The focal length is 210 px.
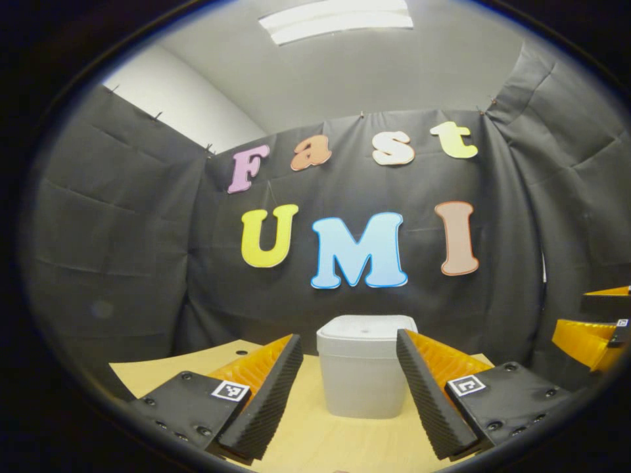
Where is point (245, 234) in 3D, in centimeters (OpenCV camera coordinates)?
(-40.6, -1.7, 117.1)

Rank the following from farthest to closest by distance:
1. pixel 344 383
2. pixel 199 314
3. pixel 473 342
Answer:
pixel 199 314
pixel 473 342
pixel 344 383

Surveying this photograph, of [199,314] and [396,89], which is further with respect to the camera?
[396,89]

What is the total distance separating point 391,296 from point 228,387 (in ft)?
2.762

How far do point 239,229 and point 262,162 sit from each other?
0.531 m

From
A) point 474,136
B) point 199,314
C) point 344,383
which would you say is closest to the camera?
point 344,383

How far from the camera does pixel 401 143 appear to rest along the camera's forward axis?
98.0 centimetres

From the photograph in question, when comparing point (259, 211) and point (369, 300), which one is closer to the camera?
point (369, 300)

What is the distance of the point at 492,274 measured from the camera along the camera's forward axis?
26.15 inches

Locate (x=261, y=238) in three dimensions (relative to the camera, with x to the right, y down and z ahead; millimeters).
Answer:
(-294, 9, 1125)

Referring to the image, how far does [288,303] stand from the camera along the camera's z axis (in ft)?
3.180

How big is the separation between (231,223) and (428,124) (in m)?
1.388

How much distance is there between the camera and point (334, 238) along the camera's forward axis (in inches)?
37.46

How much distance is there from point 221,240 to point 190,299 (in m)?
0.559

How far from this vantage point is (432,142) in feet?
3.011

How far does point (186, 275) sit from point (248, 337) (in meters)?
0.739

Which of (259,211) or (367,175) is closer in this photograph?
(367,175)

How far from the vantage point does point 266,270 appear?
1.059 m

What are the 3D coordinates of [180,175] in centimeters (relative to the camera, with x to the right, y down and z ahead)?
(-114.9, -57.7, 143.3)

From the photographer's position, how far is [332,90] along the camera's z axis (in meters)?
2.097

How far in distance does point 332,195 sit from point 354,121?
63.5 cm

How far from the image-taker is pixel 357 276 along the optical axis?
34.17 inches

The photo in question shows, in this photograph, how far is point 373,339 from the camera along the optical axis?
35.9 centimetres
